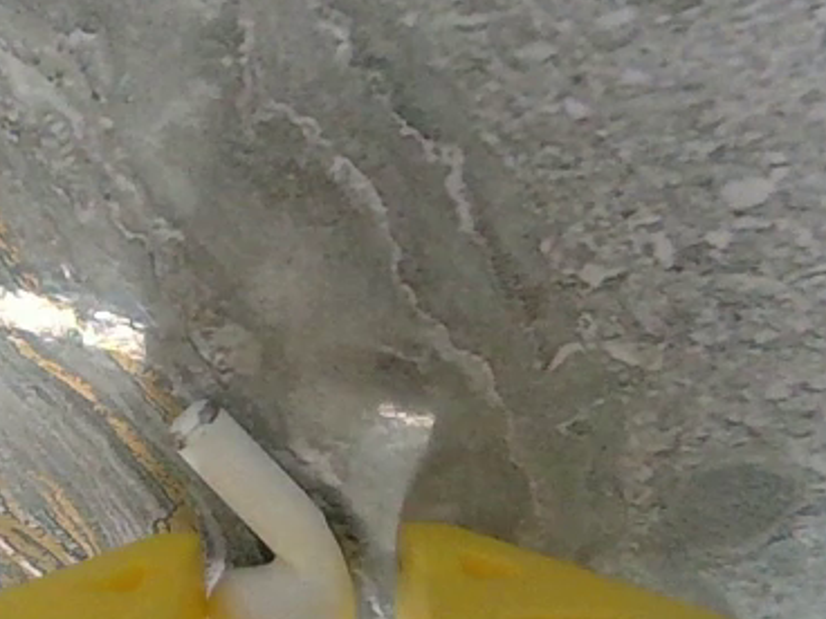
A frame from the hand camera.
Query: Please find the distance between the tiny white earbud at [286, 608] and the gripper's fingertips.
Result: 0.5cm
